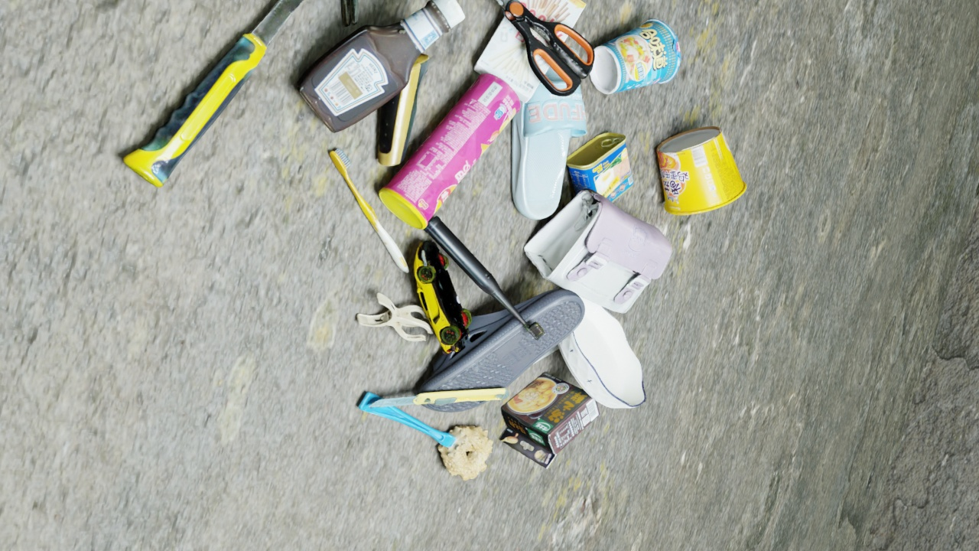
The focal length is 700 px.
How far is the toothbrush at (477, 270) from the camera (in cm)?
92.7
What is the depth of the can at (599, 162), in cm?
108.2
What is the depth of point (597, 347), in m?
1.07
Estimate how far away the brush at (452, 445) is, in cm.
99.8
